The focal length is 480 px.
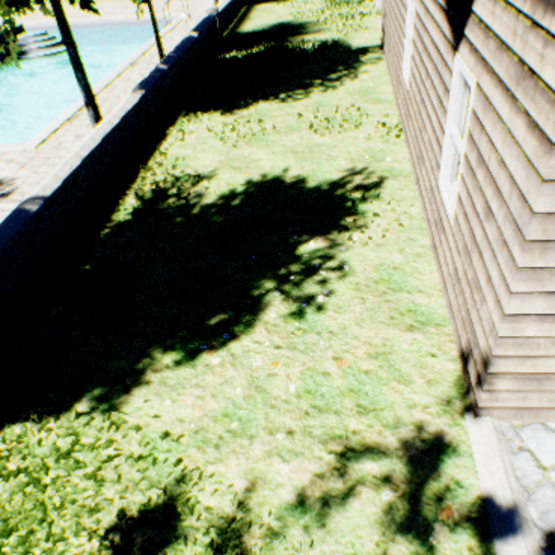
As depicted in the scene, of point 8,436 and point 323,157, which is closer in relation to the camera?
point 8,436

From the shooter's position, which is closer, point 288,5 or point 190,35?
point 190,35

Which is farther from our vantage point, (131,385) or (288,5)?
(288,5)

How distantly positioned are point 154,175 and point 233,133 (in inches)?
94.7

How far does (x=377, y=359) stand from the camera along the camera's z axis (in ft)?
17.6

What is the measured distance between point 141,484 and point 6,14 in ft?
29.1

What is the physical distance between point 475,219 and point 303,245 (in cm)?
316

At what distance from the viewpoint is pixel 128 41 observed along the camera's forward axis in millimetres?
24115

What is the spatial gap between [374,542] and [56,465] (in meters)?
3.07

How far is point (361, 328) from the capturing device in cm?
582

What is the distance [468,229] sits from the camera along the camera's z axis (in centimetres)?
490

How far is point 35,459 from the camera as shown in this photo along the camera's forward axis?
479cm

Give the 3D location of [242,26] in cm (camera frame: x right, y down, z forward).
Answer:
(-132, -993, 2044)

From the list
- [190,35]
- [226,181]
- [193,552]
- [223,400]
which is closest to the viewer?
[193,552]

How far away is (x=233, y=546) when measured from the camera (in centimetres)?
384

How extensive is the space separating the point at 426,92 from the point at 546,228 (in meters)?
4.97

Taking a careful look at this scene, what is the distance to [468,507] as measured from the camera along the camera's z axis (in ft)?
12.8

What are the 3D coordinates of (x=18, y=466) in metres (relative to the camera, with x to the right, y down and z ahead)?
(-2.47, 1.83, 4.66)

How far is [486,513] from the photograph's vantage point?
383 cm

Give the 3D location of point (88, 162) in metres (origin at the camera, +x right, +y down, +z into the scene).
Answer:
(-3.30, -1.99, 8.97)

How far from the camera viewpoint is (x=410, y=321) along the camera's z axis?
5.82m

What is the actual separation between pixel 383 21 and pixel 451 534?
15337mm

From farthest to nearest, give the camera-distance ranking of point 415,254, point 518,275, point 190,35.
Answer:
point 190,35 → point 415,254 → point 518,275
